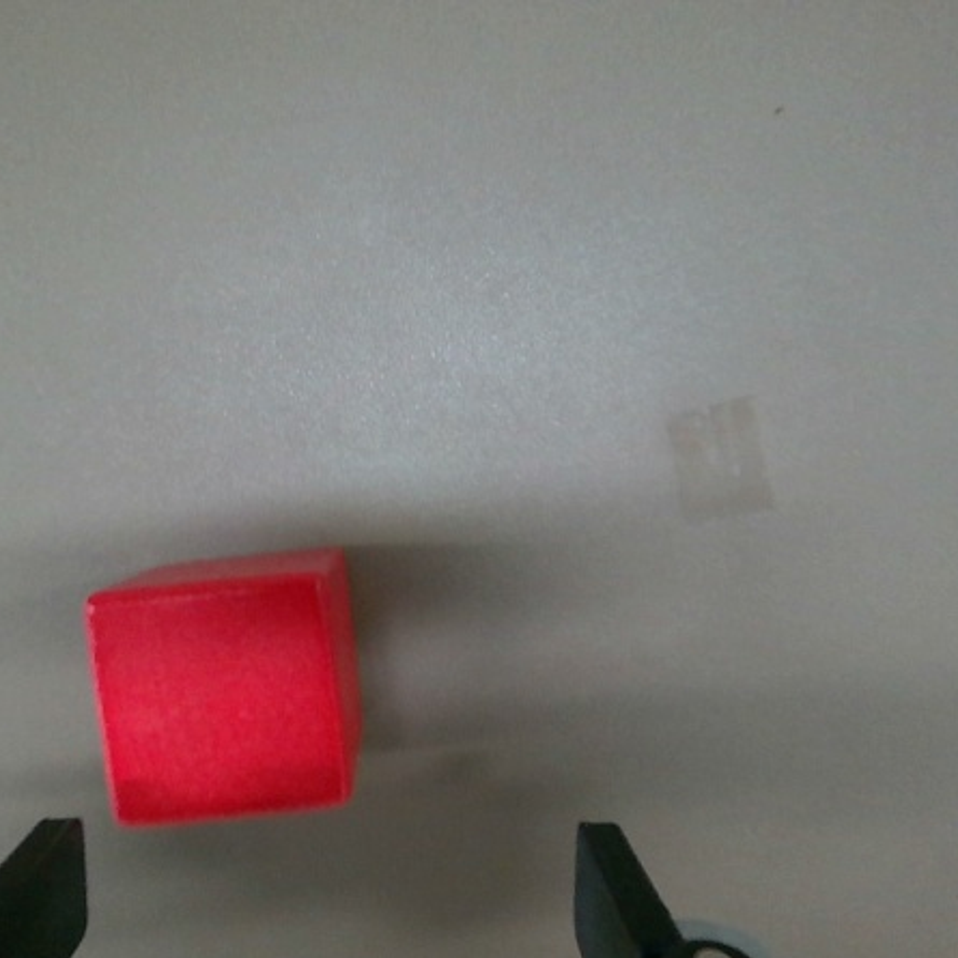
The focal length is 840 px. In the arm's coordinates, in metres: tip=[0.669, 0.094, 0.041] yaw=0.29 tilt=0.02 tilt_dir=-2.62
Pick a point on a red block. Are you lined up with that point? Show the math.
Red block: at (222, 657)
Where the gripper would land: (349, 754)
Gap right in the image: about -0.019 m
Gap up in the image: about 0.039 m
Image right, in the arm's axes = (cos(yaw), sin(yaw)) = (cos(0.29), sin(0.29)) = (0.958, 0.286)
Image up, in the arm's axes = (-sin(yaw), cos(yaw)) = (-0.286, 0.958)
Move = gap right * image right + gap up * image up = -0.019 * (0.958, 0.286) + 0.039 * (-0.286, 0.958) = (-0.029, 0.032) m
Target = tip + move = (0.669, 0.094) + (-0.029, 0.032) = (0.640, 0.126) m
Distance to move = sqrt((-0.029)^2 + 0.032^2) = 0.043 m
Lined up (within 0.02 m)? 0.043 >= 0.02, so no
